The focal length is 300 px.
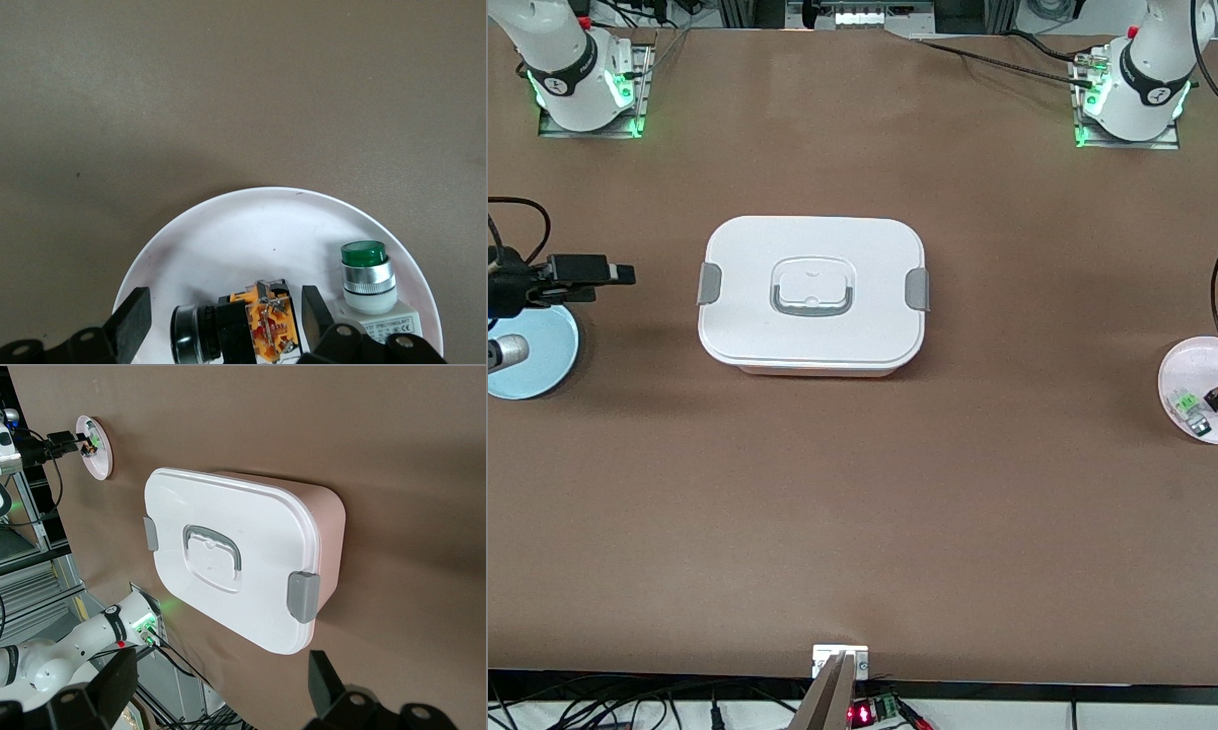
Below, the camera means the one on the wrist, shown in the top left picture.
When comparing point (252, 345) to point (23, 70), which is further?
point (23, 70)

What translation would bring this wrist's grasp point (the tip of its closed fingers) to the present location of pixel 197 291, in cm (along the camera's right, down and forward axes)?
(-1.9, 0.3, 1.6)

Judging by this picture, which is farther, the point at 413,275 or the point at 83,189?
the point at 83,189

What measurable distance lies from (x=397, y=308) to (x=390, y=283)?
0.01 m

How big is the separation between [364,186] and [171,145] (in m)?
0.12

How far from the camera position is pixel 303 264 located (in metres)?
0.18

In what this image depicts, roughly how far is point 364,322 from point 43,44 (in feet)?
0.81

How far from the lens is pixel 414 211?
0.18 meters

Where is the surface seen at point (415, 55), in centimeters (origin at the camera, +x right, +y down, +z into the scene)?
(10.3, -7.9, 17.6)

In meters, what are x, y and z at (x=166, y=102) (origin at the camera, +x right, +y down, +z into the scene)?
(-0.049, -0.051, 0.180)

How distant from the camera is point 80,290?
18.5 centimetres

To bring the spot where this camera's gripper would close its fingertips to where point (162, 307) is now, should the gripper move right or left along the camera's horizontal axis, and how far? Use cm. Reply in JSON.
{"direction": "left", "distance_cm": 4.1}

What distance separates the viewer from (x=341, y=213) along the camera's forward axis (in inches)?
6.51

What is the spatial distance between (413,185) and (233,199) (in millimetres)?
111

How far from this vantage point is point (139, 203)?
182 mm

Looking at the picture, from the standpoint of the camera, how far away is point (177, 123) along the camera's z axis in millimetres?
180

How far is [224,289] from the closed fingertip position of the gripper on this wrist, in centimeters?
1.7

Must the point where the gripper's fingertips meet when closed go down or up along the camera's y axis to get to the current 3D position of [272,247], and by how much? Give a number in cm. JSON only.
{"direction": "up", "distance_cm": 2.4}

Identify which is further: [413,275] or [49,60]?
[49,60]

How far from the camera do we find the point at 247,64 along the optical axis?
0.18 m

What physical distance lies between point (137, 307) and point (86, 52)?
0.504ft

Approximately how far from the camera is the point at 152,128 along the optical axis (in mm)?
181

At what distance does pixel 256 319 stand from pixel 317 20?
175 millimetres

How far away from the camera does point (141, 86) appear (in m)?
0.18

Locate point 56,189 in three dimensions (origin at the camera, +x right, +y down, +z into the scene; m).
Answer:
(-0.118, 0.003, 0.183)
